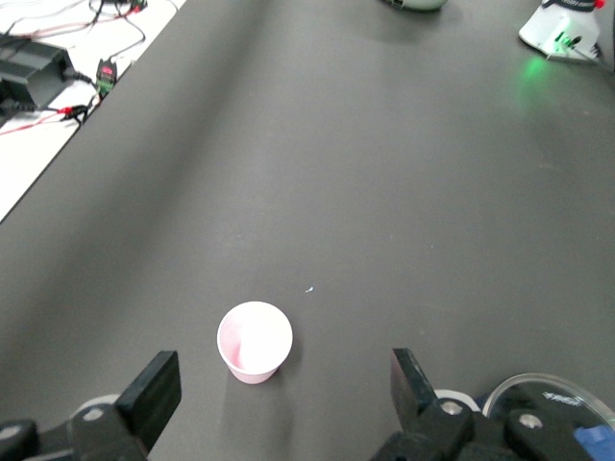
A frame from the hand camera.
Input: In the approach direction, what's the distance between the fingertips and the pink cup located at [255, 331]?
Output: 0.268 m
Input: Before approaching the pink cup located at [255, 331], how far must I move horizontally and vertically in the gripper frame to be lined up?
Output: left: 0.055 m, then down: 0.076 m
